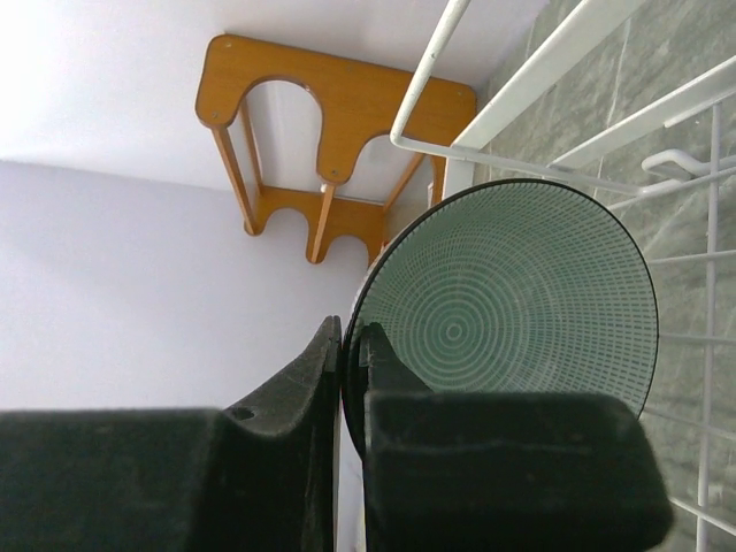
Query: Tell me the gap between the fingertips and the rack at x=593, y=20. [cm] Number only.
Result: 10.9
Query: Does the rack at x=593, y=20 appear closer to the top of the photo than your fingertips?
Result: yes
